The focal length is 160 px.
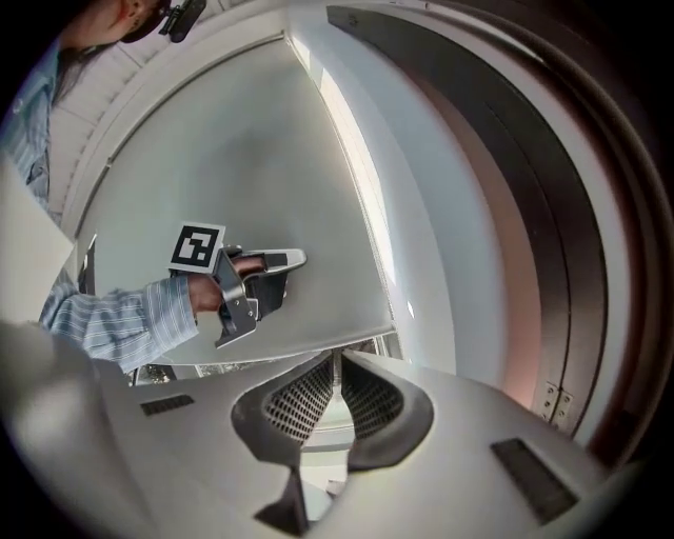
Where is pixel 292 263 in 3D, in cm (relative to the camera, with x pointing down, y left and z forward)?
(-1.1, 6.7, 23.6)

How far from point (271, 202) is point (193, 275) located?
17.4 cm

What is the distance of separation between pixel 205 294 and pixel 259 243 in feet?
0.408

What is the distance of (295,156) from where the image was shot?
0.843ft

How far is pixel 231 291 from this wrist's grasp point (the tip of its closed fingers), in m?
0.142

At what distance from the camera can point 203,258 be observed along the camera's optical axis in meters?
0.161

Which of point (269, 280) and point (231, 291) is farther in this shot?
point (269, 280)

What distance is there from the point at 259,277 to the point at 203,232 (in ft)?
0.318

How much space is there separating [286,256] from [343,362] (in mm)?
180

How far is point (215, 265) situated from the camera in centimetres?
16.5

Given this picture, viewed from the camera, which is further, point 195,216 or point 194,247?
point 195,216

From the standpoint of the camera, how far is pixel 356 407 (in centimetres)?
7.8

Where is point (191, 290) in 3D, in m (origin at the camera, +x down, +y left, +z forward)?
(0.024, 0.185, 0.160)

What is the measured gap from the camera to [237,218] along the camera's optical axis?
10.49 inches

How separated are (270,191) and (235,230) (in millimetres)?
98

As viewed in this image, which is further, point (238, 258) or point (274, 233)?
point (274, 233)

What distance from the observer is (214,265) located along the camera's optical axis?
0.164 metres

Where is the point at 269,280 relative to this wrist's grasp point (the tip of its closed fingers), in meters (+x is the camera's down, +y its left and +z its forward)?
(-0.038, 0.095, 0.123)

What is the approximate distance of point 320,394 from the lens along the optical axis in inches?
3.31

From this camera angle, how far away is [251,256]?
201mm

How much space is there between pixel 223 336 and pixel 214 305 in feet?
0.136

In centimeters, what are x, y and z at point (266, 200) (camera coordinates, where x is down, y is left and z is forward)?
(-12.8, 12.6, 26.1)

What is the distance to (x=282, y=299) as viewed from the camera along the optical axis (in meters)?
0.250
